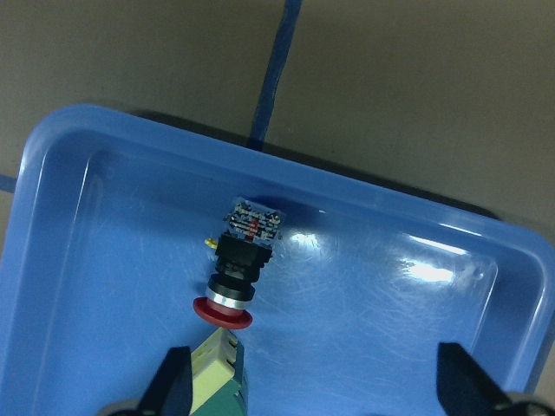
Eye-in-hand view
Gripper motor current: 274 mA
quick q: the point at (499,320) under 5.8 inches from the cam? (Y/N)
N
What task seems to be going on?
Picking up small parts
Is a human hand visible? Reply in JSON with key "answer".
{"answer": "no"}
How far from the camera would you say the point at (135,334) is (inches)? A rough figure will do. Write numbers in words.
eleven inches
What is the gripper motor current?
The gripper motor current is 274 mA.
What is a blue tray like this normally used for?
It is normally used for holding or carrying small items.
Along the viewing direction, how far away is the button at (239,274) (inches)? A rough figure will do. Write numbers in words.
nine inches
